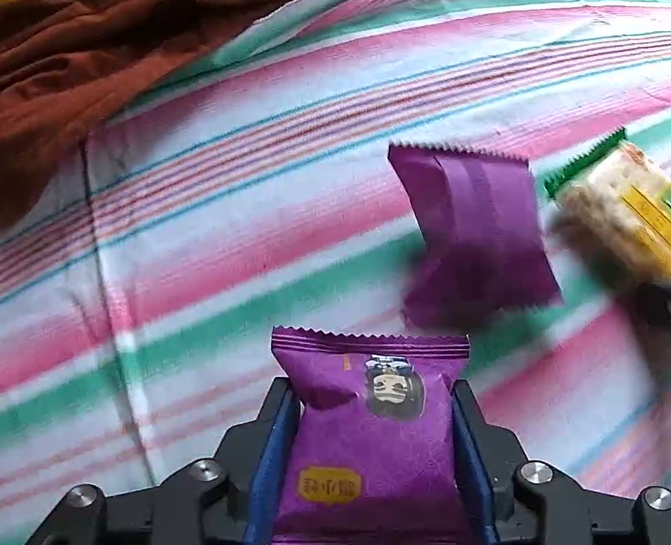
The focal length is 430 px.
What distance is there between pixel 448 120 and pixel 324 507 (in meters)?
0.16

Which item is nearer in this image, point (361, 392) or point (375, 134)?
point (361, 392)

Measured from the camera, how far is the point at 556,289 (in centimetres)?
12.7

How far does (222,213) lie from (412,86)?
0.353 feet

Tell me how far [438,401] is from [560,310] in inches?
2.95

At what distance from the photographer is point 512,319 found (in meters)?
0.14

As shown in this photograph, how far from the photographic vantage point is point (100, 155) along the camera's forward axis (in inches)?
6.78

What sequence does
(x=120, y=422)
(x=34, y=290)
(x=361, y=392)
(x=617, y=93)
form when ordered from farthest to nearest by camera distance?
(x=617, y=93)
(x=34, y=290)
(x=120, y=422)
(x=361, y=392)

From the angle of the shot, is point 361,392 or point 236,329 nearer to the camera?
point 361,392

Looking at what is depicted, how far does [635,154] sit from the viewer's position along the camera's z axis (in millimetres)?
143

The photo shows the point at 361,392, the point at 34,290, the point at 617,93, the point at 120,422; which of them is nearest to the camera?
the point at 361,392

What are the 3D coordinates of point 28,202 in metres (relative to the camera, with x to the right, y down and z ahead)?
(-0.147, -0.033, 0.162)

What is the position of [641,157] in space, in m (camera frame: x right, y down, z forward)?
(0.128, -0.050, 0.141)

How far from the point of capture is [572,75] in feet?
0.65

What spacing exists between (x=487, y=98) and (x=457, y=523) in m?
0.18

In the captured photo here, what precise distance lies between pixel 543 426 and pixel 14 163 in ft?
0.73

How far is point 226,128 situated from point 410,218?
90 millimetres

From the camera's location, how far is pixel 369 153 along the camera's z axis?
16.8 centimetres

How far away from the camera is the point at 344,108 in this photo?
7.10 inches

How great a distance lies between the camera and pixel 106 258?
0.15 metres

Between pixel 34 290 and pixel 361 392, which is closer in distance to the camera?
pixel 361 392

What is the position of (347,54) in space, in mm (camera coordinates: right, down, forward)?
(5, -112, 198)

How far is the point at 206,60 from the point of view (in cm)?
18.7
